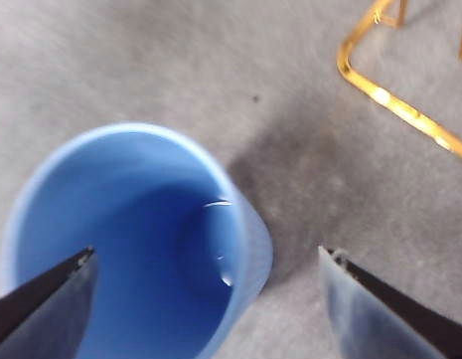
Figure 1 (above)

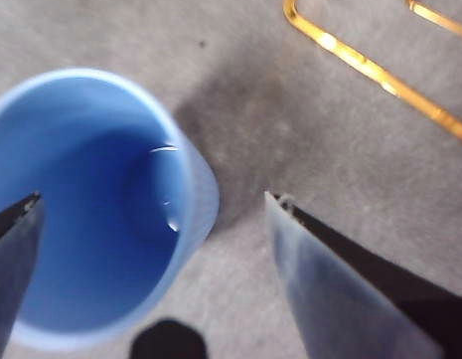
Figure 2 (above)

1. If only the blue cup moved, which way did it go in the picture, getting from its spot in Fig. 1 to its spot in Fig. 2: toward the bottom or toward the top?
toward the top
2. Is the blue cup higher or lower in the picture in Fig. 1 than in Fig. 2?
lower
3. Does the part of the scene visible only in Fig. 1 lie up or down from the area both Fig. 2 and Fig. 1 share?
up
